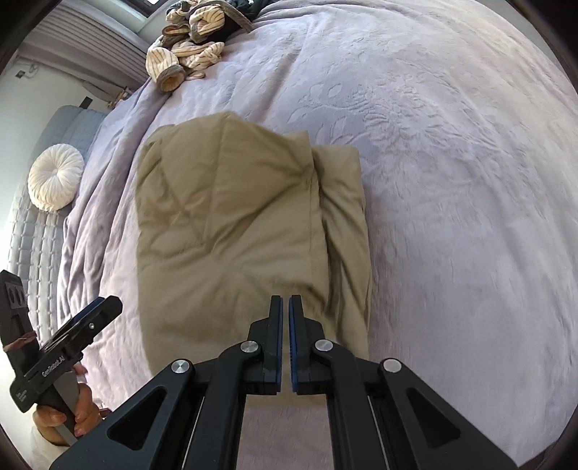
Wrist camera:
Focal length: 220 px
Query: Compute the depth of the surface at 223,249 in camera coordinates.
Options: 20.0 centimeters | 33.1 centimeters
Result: 20.0 centimeters
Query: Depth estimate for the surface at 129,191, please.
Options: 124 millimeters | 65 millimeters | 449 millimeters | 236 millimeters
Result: 449 millimeters
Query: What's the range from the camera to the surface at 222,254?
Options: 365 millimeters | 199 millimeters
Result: 199 millimeters
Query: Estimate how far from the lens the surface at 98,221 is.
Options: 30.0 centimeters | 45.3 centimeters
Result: 45.3 centimeters
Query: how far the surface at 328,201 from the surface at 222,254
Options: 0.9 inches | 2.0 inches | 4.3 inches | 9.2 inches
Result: 4.3 inches
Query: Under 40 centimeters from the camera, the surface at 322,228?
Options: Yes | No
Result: Yes
